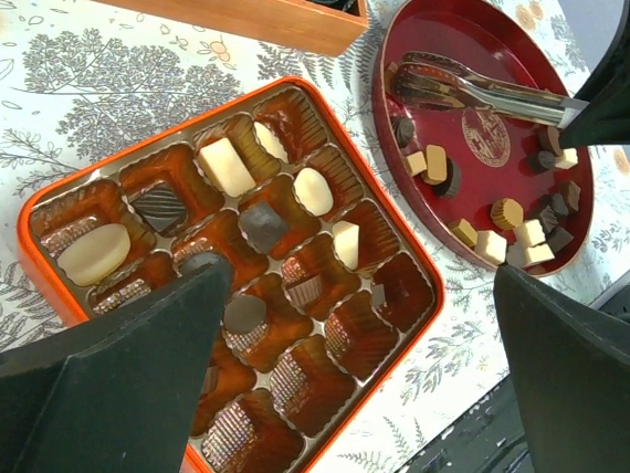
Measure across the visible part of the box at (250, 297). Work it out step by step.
True size ~ 18.2 cm
Edge pixels: (144, 140), (341, 431)
Size in the image = sqrt((341 - 144)**2 + (431 - 140)**2) = 351 px
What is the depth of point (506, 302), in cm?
13.6
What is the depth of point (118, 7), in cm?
30.4
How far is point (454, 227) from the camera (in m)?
0.40
